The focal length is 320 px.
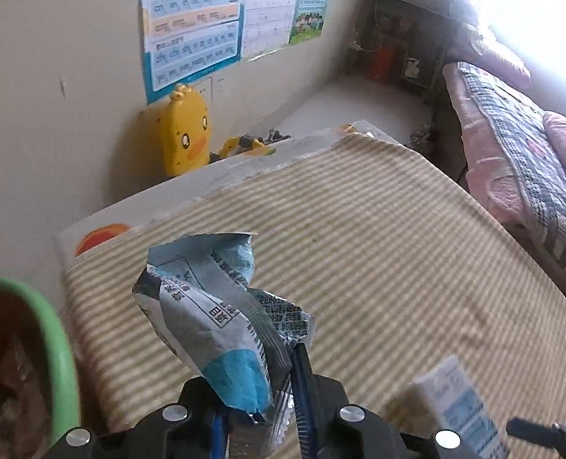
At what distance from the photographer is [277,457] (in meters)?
0.183

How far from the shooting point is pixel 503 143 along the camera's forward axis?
2.020 ft

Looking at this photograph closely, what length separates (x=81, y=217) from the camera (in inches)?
22.02

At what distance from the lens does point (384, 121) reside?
1.666 metres

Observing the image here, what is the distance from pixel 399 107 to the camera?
6.145ft

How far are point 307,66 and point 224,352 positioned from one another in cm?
159.3

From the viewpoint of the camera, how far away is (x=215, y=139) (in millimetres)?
969

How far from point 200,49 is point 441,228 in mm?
678

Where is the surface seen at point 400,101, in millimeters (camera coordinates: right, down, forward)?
(807, -907, 1970)

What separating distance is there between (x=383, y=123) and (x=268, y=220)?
154.4 centimetres

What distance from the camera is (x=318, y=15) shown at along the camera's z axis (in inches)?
49.42

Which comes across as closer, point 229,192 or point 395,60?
point 229,192

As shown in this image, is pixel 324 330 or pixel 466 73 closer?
pixel 324 330

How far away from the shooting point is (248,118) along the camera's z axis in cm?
111.4

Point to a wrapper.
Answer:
[220,320]

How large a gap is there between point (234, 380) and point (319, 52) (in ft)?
5.740

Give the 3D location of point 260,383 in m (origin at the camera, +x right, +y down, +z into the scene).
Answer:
(-0.007, 0.046, 0.088)

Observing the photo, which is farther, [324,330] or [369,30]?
[369,30]

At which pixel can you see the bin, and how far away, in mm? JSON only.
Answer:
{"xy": [56, 341], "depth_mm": 179}
